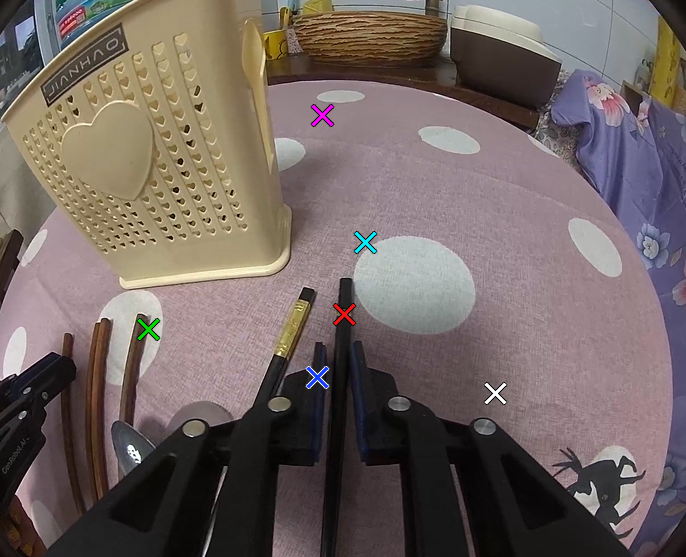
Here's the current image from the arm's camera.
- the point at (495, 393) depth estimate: 11.6 cm
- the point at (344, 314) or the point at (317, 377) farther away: The point at (344, 314)
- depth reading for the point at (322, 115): 30.9 cm
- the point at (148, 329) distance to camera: 14.1 cm
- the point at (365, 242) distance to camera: 17.6 cm
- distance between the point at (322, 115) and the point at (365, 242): 23.0 cm
